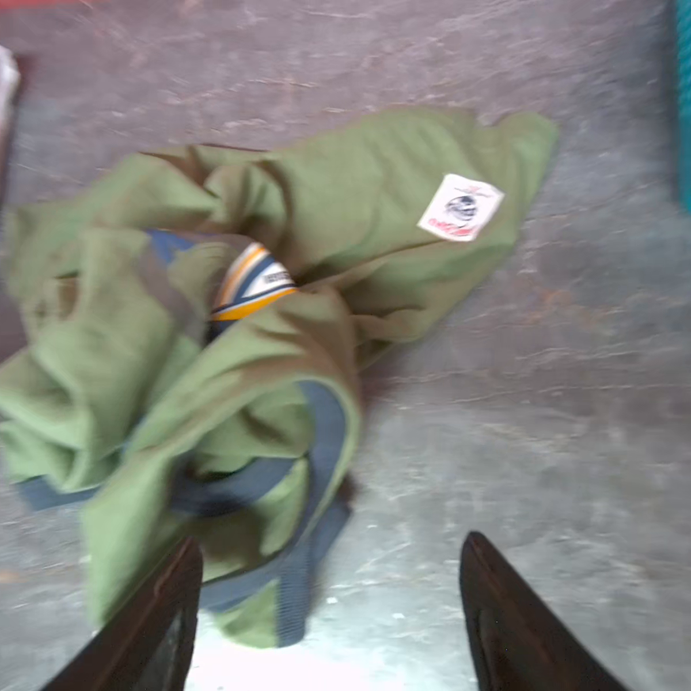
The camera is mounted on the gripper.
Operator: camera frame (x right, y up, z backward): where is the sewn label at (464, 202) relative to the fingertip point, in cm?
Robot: (9.9, 13.8, -17.8)
